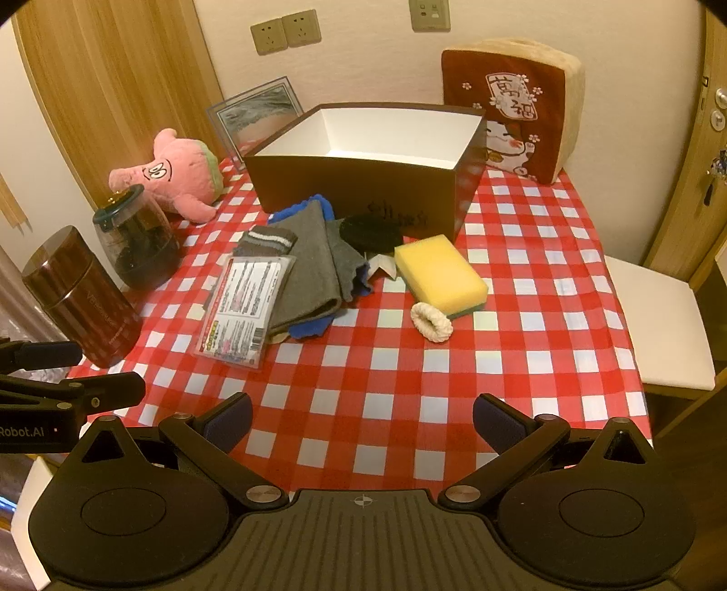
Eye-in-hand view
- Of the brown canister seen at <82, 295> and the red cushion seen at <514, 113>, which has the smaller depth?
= brown canister
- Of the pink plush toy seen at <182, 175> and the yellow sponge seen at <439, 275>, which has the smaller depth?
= yellow sponge
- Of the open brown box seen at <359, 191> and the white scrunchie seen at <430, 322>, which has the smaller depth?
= white scrunchie
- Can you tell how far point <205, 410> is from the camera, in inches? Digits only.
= 13.4
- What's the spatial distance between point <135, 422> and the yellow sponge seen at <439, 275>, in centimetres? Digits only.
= 40.8
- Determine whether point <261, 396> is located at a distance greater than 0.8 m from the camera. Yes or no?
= no
